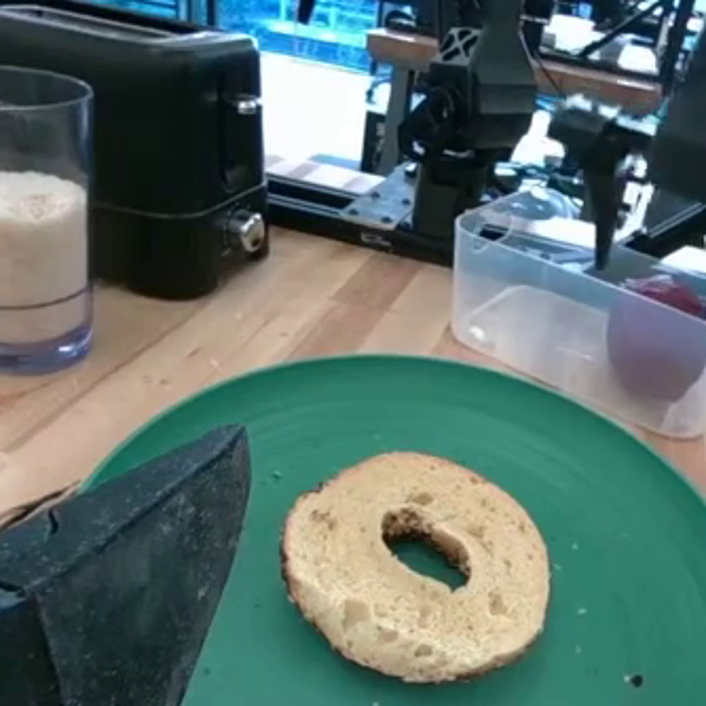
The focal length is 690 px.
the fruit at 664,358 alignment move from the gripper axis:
right 4.7 inches, then down 3.6 inches
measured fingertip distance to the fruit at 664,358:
12.2 inches
